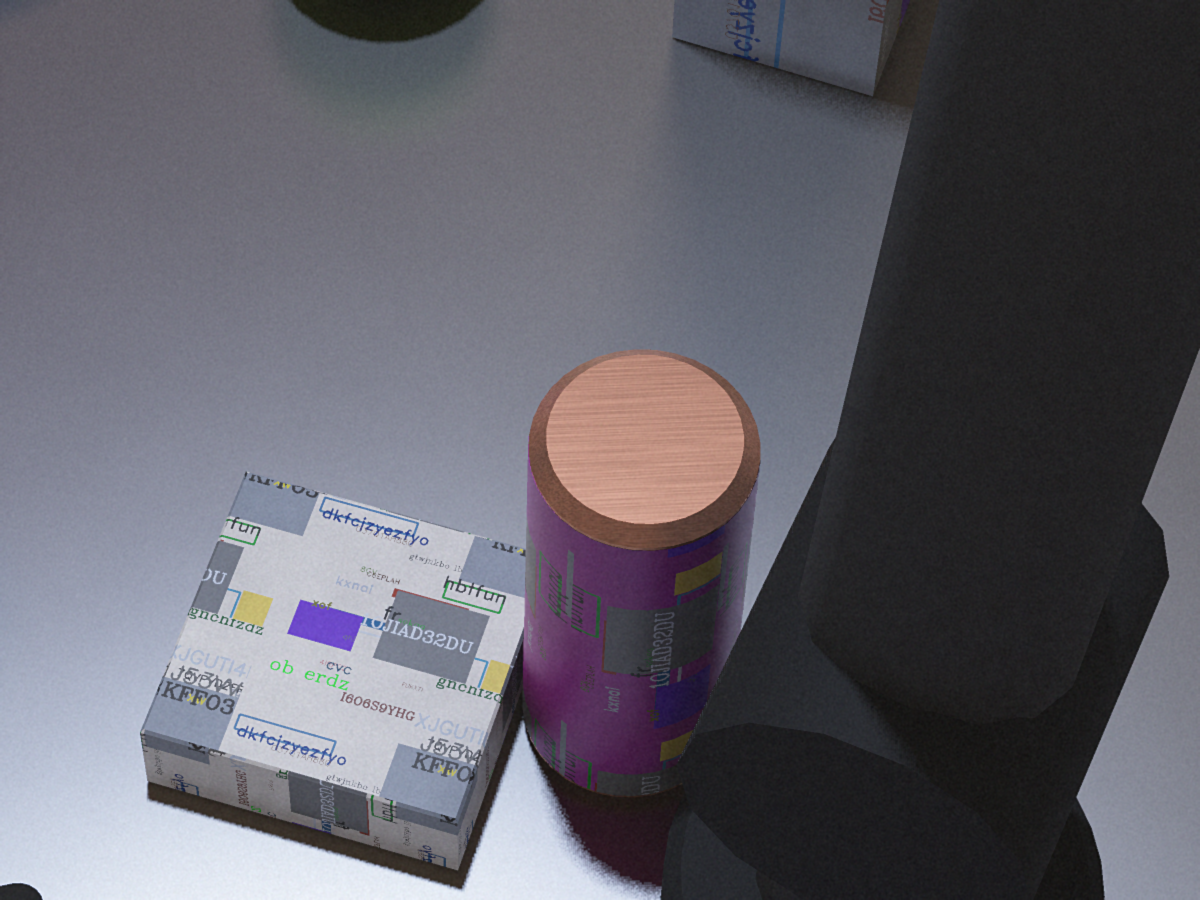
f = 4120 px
As the crow flies, the surface at (845, 82) to the surface at (218, 676) is 26.2 cm.
The Euclidean distance from the can seen at (633, 563) to the box seen at (344, 671) measures 11.9 cm.
The distance separating the surface at (815, 742) and the surface at (278, 831) is roughly 22.0 cm.
From the lens, the box seen at (344, 671) is about 102.2 cm away.
In this image, the depth of the surface at (755, 546) is roughly 107.6 cm.
Measured from the camera, the surface at (273, 559) sits behind the surface at (815, 742) by 18.6 cm.
